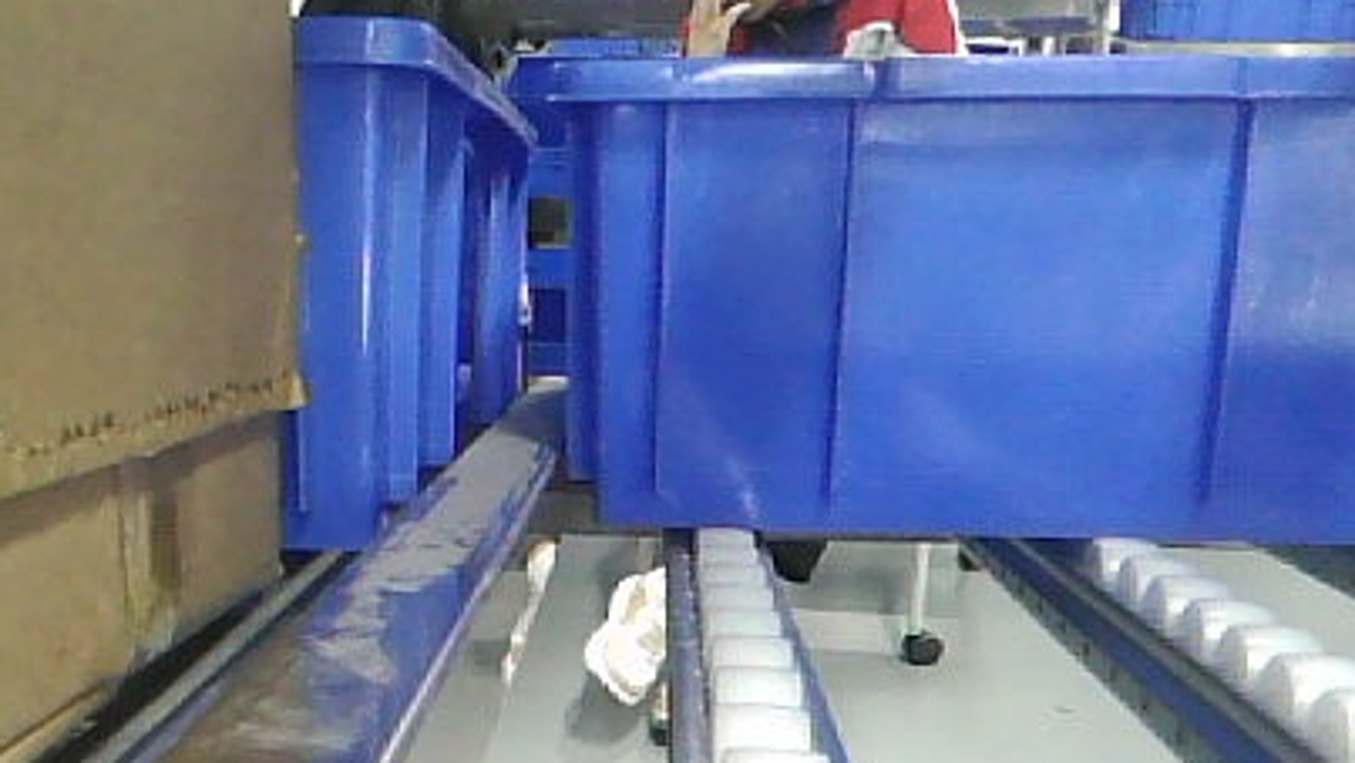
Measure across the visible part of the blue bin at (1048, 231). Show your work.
Physical size ≈ 17.2 cm
Edges: (1045, 533), (1051, 59)
Size in the image = √((1051 − 1045)² + (533 − 59)²) = 474 px
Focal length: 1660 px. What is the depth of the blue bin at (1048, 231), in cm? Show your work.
Distance from the camera = focal length × physical size / size in the image = 1660 × 17.2 / 474 = 60.2 cm
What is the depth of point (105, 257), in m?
0.356
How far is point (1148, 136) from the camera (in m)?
0.592
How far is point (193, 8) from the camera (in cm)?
40.4
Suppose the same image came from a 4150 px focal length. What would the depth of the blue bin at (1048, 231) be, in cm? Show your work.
Distance from the camera = focal length × physical size / size in the image = 4150 × 17.2 / 474 = 150.6 cm
